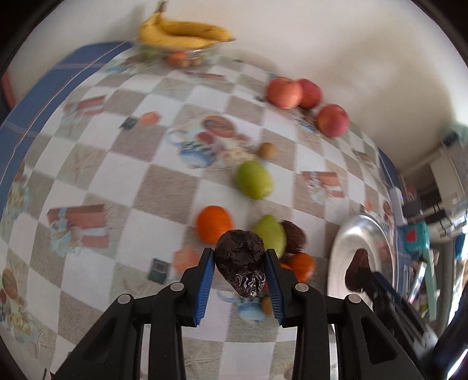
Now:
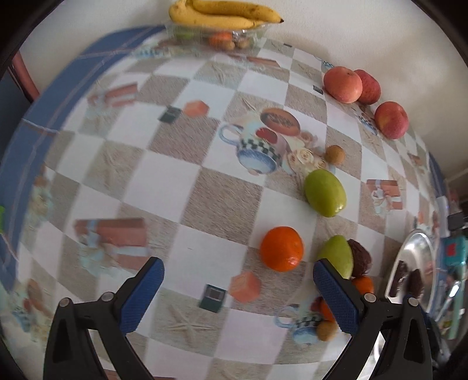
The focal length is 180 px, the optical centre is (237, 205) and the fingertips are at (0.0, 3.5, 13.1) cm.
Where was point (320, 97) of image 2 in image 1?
[259, 105]
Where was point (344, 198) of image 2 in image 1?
[270, 183]
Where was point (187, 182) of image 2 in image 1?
[139, 176]
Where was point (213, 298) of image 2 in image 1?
[159, 270]
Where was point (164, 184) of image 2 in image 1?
[121, 177]
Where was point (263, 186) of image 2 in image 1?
[200, 177]
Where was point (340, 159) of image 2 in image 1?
[271, 154]
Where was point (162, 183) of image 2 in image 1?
[119, 177]
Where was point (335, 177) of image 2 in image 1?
[263, 168]
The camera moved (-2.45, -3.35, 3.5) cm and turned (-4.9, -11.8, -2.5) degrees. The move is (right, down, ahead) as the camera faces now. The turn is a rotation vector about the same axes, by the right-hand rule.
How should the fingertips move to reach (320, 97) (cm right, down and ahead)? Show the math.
Same point in image 1: (259, 105)
Lens distortion: too large to triangulate
Depth by eye ≈ 22.4 cm
Right of the camera ≈ 13.1 cm
Down from the camera ≈ -17.1 cm
From the fingertips = (right, down, depth) − fingertips = (13.1, -17.1, 22.4) − (0.0, 3.5, 13.1) = (13.1, -20.6, 9.3) cm
Would the fingertips close on that exact spot? no
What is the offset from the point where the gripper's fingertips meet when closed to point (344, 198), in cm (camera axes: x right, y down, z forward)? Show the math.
Same point in image 1: (270, 183)
Lens distortion: too large to triangulate
Depth by eye ≈ 15.3 cm
Right of the camera ≈ 10.5 cm
Down from the camera ≈ -0.8 cm
From the fingertips = (right, down, depth) − fingertips = (10.5, -0.8, 15.3) − (0.0, 3.5, 13.1) = (10.5, -4.3, 2.2) cm
Would the fingertips close on that exact spot? no
